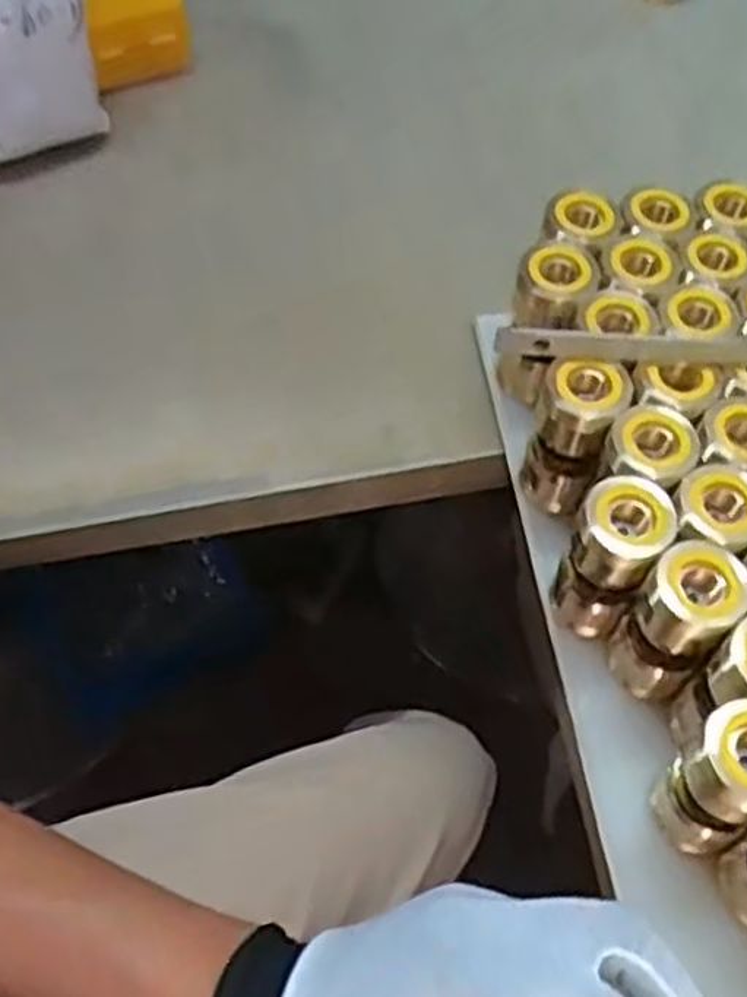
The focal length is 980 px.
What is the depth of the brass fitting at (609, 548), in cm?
46.3
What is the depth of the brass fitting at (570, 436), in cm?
50.1
